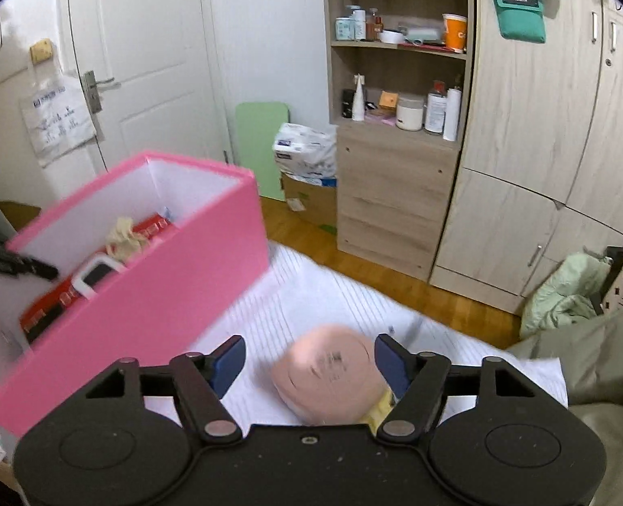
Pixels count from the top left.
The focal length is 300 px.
Ranking the striped white sheet @ <313, 291> and the pink box @ <151, 284> by depth, the farther comes out as the striped white sheet.
The z-distance from the camera to the spot at <372, 277> is one hundred twenty-four centimetres.
Of the spot at <160, 33> and the spot at <200, 395>, nearest the camera position is the spot at <200, 395>.
The distance separating the striped white sheet @ <313, 291> and the pink box @ <151, 284> is roughly fifteen centimetres.
In this photo, of the spot at <275, 228> and the spot at <359, 210>, the more distant one is the spot at <275, 228>.
The spot at <283, 208> sits one hundred sixty-five centimetres from the camera.
Seen from the camera, the spot at <228, 26> lies at a depth of one hundred twenty-three centimetres.
In the real scene, the spot at <372, 277> and the spot at <228, 26> are separated by one hundred forty-eight centimetres, point to point.
